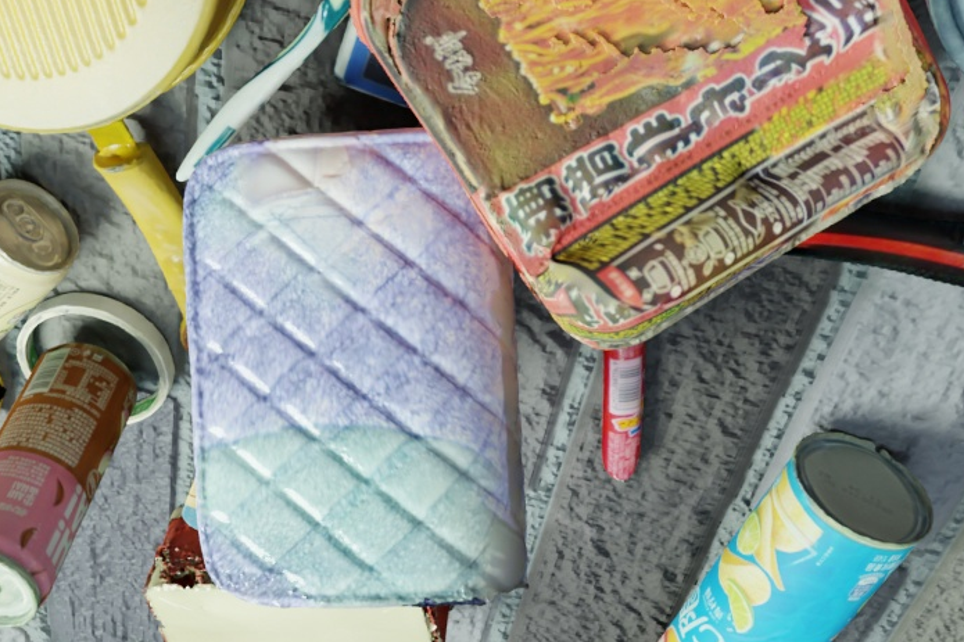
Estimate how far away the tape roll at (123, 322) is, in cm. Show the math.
Endpoints: (26, 318), (172, 385)
Physical span ≈ 8.7 cm
Span in pixels = √((172 − 26)² + (385 − 318)²) = 161 px
Focal length ≈ 1270 px
Depth = focal length × physical span / span in pixels = 1270 × 8.7 / 161 = 68.6 cm
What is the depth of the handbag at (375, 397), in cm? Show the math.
Endpoints: (354, 134), (354, 606)
Physical span ≈ 19.7 cm
Span in pixels = 606 − 134 = 472 px
Depth = focal length × physical span / span in pixels = 1270 × 19.7 / 472 = 53.0 cm
